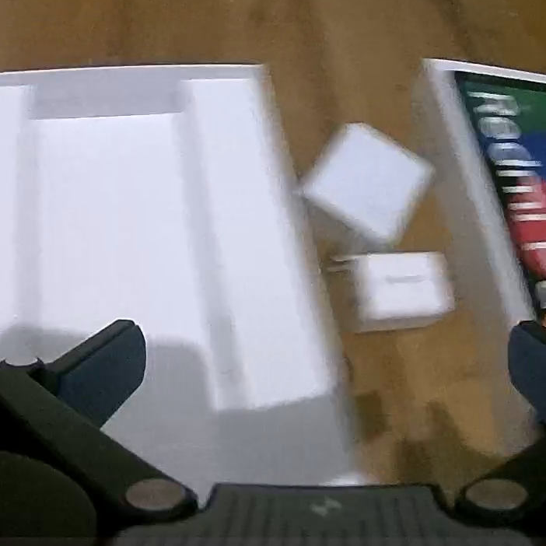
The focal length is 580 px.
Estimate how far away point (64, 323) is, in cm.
23.8
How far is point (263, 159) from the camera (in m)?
0.279
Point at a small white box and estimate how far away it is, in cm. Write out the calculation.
Pixel: (362, 192)
Edges: (317, 162), (408, 219)
Apparent size = √((408 − 317)² + (219 − 162)²) = 107 px
True size ≈ 5.5 cm
Depth = focal length × true size / apparent size = 580 × 5.5 / 107 = 29.8 cm
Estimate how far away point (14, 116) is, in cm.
25.4
